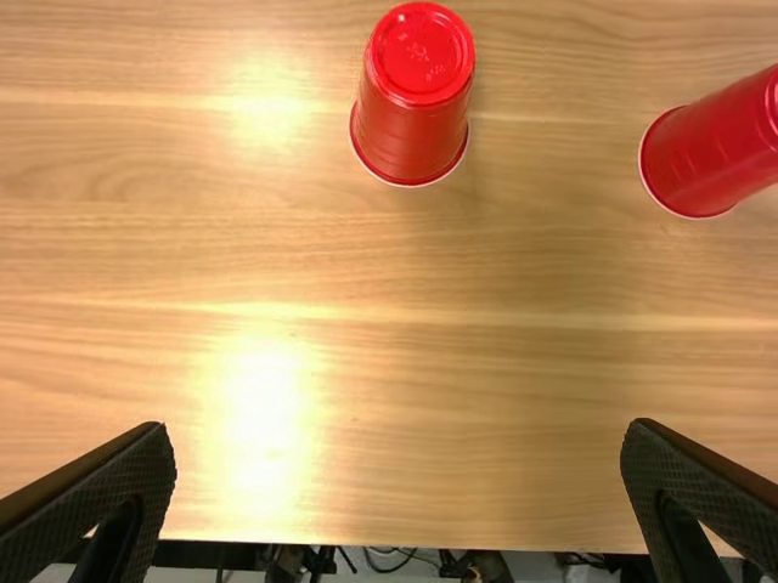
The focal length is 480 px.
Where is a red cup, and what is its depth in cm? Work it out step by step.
Location: (409, 130)
Edge pixels: (359, 89), (468, 98)
Size in the image = √((468 − 359)² + (98 − 89)²) = 109 px
Real size ≈ 6.7 cm
Depth = focal length × real size / size in the image = 480 × 6.7 / 109 = 29.5 cm
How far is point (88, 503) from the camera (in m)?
0.062
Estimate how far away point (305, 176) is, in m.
0.376
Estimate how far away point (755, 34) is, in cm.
39.4
